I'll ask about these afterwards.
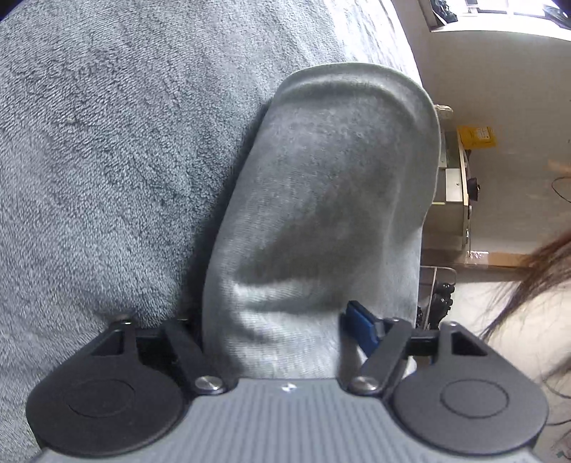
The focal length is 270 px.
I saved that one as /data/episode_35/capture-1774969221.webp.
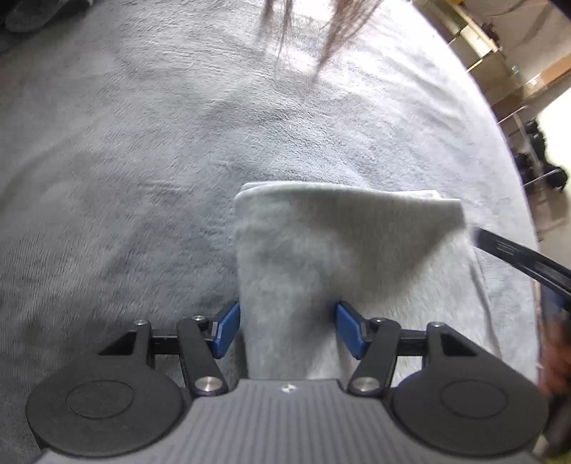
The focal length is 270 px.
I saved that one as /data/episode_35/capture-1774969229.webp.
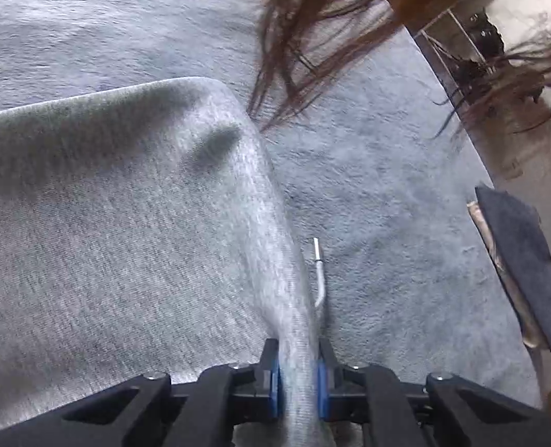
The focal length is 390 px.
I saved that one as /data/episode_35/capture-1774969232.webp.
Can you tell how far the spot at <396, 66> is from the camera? 0.628 meters
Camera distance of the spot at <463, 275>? 0.459 meters
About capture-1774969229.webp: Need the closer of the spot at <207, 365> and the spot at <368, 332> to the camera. the spot at <207, 365>
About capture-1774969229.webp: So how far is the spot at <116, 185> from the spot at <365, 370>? 0.152 meters
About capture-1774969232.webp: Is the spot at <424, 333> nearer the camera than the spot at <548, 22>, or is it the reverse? the spot at <424, 333>
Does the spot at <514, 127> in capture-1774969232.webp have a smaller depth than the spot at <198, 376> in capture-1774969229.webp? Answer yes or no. no
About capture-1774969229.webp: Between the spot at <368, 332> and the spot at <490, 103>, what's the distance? 2.031 meters
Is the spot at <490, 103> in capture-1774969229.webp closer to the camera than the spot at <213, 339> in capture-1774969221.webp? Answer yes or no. no
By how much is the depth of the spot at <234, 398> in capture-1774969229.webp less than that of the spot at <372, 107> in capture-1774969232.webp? 0.450 meters
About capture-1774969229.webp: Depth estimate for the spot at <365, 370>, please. 0.067 meters
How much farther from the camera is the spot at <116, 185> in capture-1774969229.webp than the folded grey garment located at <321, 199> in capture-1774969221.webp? 0.022 meters
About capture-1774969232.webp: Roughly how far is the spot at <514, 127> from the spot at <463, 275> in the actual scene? 1.395 meters
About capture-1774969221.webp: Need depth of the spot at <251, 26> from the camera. 0.115 meters
